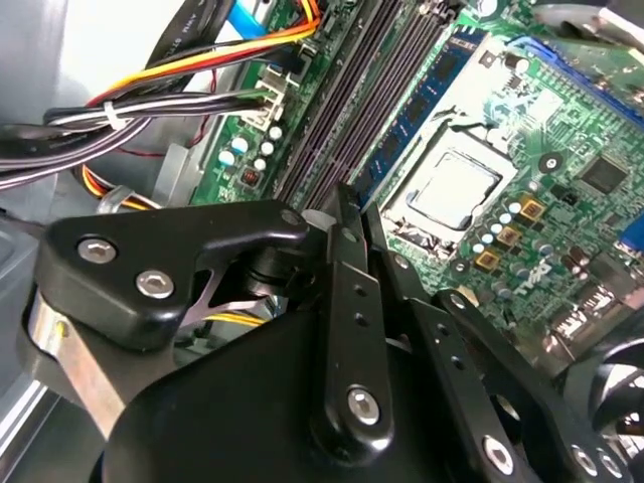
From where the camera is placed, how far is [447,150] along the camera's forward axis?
197mm

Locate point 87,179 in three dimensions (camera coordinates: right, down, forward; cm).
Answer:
(-10.5, -2.6, 17.8)

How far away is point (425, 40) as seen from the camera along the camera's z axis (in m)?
0.171

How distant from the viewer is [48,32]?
190mm

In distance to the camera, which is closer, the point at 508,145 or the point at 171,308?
the point at 171,308

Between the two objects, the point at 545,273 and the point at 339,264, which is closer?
the point at 339,264

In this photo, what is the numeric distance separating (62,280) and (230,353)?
0.031m

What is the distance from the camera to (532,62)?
17.9cm

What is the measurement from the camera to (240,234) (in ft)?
0.320

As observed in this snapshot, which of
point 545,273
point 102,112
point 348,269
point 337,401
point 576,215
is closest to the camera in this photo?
point 337,401

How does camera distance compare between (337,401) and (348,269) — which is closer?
(337,401)

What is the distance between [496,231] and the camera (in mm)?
217

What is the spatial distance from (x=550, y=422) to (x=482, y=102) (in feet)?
0.487

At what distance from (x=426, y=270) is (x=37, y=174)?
7.70 inches

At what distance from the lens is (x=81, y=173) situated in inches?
6.75

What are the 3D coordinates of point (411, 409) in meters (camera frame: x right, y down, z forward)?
(0.018, 0.033, 0.077)

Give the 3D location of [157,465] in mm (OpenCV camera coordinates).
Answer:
(-21, 29, 50)

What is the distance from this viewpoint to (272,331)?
0.266ft

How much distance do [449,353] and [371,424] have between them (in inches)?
1.25

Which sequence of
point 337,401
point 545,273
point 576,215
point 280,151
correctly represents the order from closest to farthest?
point 337,401 → point 280,151 → point 576,215 → point 545,273

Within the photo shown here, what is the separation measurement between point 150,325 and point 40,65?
0.199 m

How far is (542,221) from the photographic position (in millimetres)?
222
